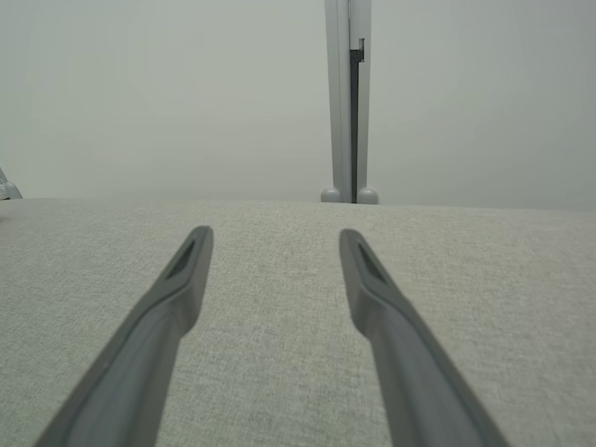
How far away from the viewer does the spot at pixel column 380, row 292 sit?
Answer:
7.9cm
What depth would a depth sensor at the camera report for the grey post seen at column 343, row 91?
Answer:
53.6cm
Does the spot at pixel column 523, row 74 lie beyond 20cm of the camera?
Answer:
Yes
Where along the depth axis is the spot at pixel column 416, row 61, counting from the camera?
Answer:
48.6cm
I'd like the distance from the camera to the spot at pixel column 592, row 135.
Answer:
47.8cm
